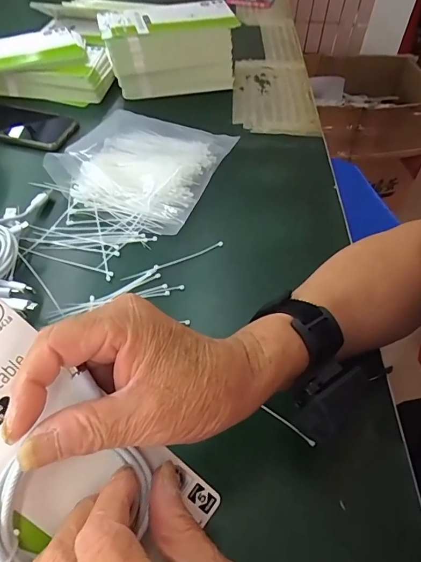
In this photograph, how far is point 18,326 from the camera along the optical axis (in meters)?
0.213

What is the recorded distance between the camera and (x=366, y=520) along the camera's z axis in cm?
28.7

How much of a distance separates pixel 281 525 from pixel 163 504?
5.05 inches

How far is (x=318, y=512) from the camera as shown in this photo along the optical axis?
29.1 cm

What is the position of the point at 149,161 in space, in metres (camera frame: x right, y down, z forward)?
(-0.076, -0.149, 0.503)

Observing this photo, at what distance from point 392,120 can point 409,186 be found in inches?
11.10

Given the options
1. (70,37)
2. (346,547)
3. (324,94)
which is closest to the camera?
(346,547)

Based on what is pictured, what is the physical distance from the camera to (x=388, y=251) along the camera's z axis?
1.076 feet

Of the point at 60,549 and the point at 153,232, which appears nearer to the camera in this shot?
the point at 60,549

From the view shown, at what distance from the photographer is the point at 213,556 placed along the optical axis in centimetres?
19.0

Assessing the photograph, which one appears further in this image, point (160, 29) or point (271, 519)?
point (160, 29)

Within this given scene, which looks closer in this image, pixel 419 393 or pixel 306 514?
pixel 306 514

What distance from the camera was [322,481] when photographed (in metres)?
0.303

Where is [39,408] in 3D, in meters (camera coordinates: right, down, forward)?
(-0.081, 0.060, 0.191)

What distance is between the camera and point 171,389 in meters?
0.208

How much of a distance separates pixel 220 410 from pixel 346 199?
0.678m

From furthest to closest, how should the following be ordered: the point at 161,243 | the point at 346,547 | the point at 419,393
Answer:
the point at 419,393, the point at 161,243, the point at 346,547

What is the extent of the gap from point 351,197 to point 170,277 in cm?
51.8

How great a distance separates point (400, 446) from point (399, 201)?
4.016 ft

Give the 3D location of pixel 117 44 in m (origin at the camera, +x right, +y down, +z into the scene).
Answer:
(-0.124, -0.315, 0.538)

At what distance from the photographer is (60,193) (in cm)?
49.0

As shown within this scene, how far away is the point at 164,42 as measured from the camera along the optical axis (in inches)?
21.16

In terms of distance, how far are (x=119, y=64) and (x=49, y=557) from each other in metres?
0.575
